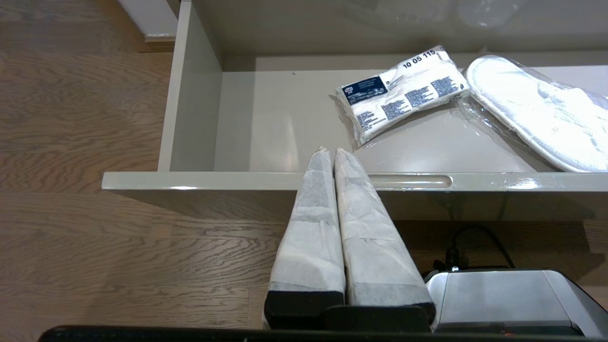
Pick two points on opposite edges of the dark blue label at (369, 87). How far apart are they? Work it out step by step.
True span ≈ 6.8 cm
Opposite edges: (346, 96), (383, 83)
Apparent span = √((383 - 346)² + (96 - 83)²) = 39 px
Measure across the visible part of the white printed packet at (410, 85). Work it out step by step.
True span ≈ 19.6 cm
Opposite edges: (348, 117), (455, 64)
Apparent span = √((455 - 348)² + (117 - 64)²) = 119 px
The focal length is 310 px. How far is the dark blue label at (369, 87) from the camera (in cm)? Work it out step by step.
Depth = focal length × true span / apparent span = 310 × 6.8 / 39 = 54.1 cm
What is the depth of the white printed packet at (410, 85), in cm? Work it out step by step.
Depth = focal length × true span / apparent span = 310 × 19.6 / 119 = 51.1 cm
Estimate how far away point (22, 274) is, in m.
0.92
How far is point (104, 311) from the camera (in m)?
0.86
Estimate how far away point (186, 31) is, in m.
0.42
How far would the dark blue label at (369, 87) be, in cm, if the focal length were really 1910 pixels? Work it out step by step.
Depth = focal length × true span / apparent span = 1910 × 6.8 / 39 = 333.0 cm
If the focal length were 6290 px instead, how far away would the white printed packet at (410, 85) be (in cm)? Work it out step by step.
Depth = focal length × true span / apparent span = 6290 × 19.6 / 119 = 1036.0 cm
